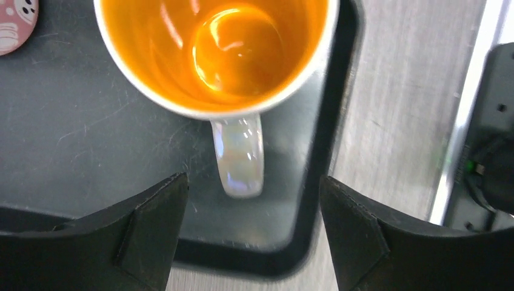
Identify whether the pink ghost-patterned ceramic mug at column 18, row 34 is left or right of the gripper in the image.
left
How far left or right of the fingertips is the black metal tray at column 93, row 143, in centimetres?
left 13.5 cm
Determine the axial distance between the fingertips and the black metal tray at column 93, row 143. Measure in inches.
2.4 in
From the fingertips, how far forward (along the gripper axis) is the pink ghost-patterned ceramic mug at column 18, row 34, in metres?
0.104 m
